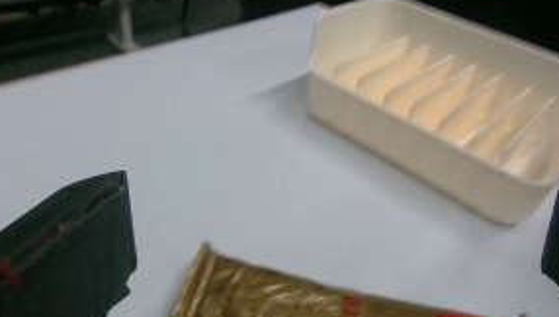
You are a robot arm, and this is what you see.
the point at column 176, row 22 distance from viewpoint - 2.20 meters
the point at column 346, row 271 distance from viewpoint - 0.27 meters
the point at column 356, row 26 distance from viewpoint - 0.42 meters
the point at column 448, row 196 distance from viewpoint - 0.34 meters
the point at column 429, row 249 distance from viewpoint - 0.29 meters
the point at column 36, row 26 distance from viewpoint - 1.98 meters
